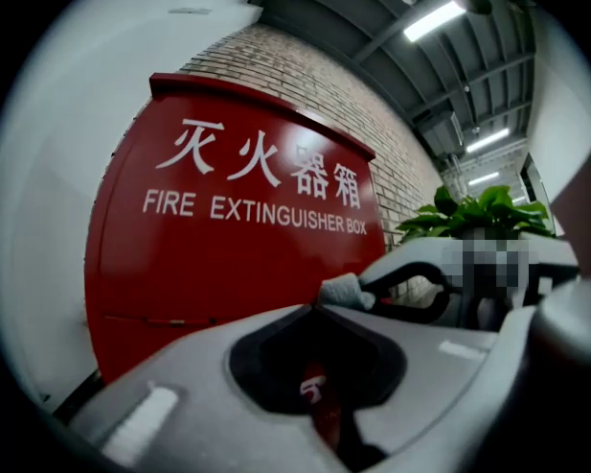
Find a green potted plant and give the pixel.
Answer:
[472,213]

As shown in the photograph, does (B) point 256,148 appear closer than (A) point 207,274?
No

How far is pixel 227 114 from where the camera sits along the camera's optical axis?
0.117 m

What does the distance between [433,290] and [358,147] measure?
3.982ft

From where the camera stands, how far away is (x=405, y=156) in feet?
3.280

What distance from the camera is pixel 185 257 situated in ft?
0.287

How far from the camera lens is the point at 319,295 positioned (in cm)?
12.2

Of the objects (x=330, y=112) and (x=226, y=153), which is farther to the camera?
(x=330, y=112)

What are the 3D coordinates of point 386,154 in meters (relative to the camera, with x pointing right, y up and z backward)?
(0.581, 0.530, -0.753)

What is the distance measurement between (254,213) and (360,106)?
1.238 meters

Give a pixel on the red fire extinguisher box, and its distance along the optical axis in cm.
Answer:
(233, 249), 10.4 cm

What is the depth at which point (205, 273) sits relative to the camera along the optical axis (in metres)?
0.092

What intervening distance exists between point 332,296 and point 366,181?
0.188m

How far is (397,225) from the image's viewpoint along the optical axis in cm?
62.1

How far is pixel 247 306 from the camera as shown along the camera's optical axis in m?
0.101

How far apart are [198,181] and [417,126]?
3507 mm

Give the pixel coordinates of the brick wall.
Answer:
[396, 153]

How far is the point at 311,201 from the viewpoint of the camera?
0.479 feet

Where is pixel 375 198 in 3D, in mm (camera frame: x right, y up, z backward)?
(129, 63, -211)

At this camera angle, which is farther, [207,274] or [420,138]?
[420,138]
